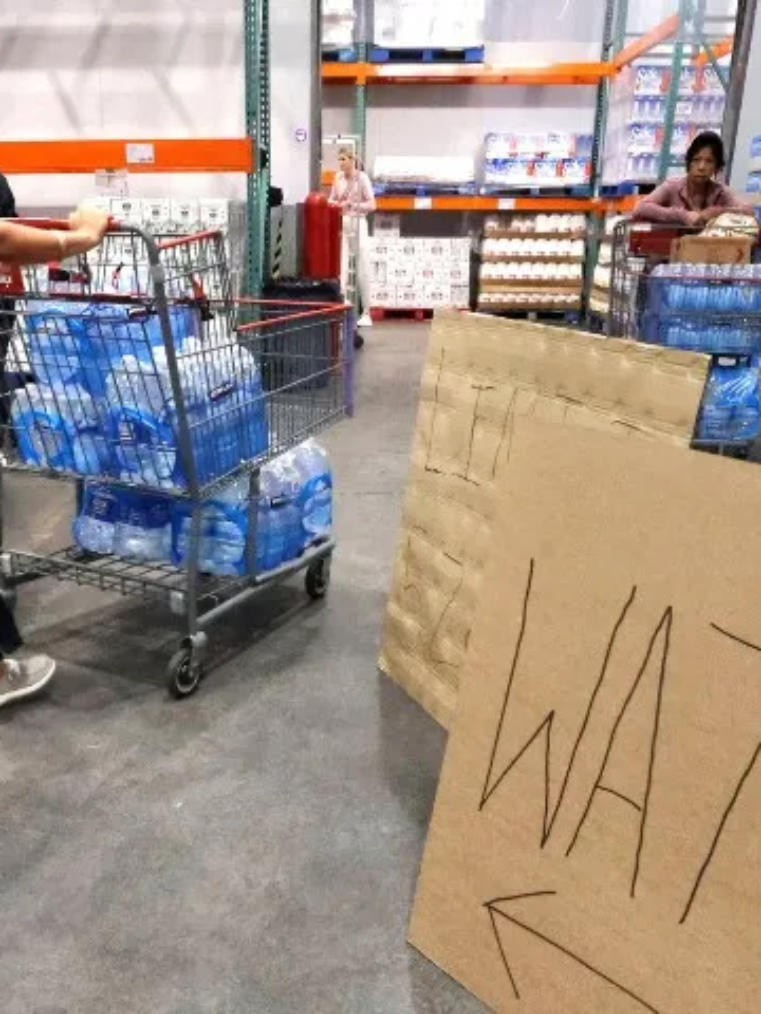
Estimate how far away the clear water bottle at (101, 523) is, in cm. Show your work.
Edges: (98, 482), (98, 555)
Physical size ≈ 23.4 cm
Apparent size = 555 - 482 = 73 px
Focal length ≈ 850 px
Depth = focal length × physical size / apparent size = 850 × 23.4 / 73 = 272.5 cm
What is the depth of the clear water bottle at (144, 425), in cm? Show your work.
Edges: (153, 348), (164, 488)
Physical size ≈ 39.4 cm
Apparent size = √((164 - 153)² + (488 - 348)²) = 140 px
Depth = focal length × physical size / apparent size = 850 × 39.4 / 140 = 239.2 cm
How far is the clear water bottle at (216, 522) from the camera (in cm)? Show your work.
Edges: (236, 480), (236, 576)
Physical size ≈ 30.6 cm
Apparent size = 576 - 480 = 96 px
Depth = focal length × physical size / apparent size = 850 × 30.6 / 96 = 270.9 cm
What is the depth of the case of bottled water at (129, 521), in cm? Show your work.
Edges: (72, 521), (173, 521)
Physical size ≈ 32.4 cm
Apparent size = 173 - 72 = 101 px
Depth = focal length × physical size / apparent size = 850 × 32.4 / 101 = 272.7 cm
